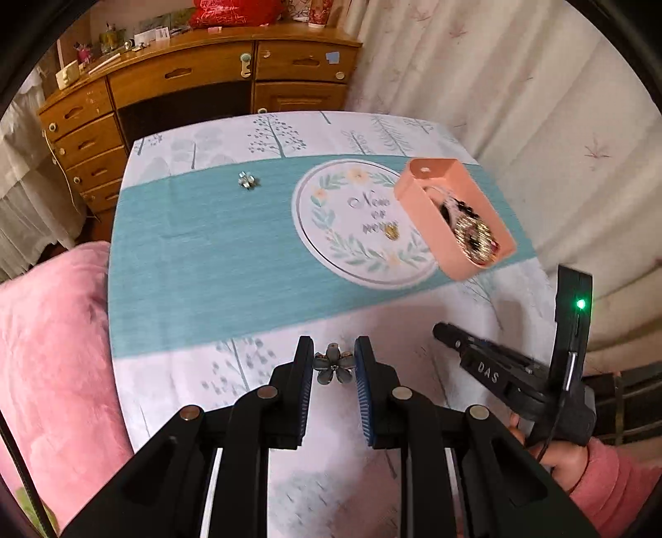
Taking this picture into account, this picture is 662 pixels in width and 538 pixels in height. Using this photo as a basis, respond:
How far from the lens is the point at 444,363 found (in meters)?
0.25

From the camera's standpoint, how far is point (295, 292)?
0.25 m

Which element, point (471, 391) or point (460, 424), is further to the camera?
point (471, 391)

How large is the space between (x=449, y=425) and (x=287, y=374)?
0.06 meters

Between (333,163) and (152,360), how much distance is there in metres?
0.33

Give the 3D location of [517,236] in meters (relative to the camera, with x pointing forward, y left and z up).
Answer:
(0.382, -0.355, 0.083)

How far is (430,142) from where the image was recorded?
0.43 meters

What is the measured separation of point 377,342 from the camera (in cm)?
24.7

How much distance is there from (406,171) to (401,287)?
0.494 feet

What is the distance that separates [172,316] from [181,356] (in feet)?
0.13

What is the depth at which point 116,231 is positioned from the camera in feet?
0.75

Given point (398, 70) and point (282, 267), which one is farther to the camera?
point (398, 70)

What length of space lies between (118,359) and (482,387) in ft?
1.33

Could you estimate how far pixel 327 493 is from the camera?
176mm

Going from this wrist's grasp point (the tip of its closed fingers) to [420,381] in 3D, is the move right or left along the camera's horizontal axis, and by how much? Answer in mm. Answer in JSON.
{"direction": "right", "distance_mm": 94}

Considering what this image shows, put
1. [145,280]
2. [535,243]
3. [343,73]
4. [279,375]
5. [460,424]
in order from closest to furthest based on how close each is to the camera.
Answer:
[460,424] → [279,375] → [145,280] → [535,243] → [343,73]

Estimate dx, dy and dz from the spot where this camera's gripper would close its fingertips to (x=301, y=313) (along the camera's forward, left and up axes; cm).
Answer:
(11.3, 2.7, 0.3)

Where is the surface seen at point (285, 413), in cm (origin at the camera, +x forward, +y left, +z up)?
(7.1, 1.4, -4.2)

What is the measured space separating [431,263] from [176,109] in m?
0.91

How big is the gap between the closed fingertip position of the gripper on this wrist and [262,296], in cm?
13.0

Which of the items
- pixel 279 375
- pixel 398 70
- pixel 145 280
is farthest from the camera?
pixel 398 70

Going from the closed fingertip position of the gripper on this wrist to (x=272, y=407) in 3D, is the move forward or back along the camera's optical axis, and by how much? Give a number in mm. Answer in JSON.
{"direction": "back", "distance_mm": 58}

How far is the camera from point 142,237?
235mm

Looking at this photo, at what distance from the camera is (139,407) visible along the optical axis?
0.17m

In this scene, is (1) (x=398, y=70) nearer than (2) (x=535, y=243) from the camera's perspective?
No

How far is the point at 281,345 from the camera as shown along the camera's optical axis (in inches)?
8.91

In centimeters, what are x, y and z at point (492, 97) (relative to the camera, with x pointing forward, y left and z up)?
(34.6, -34.2, 38.3)
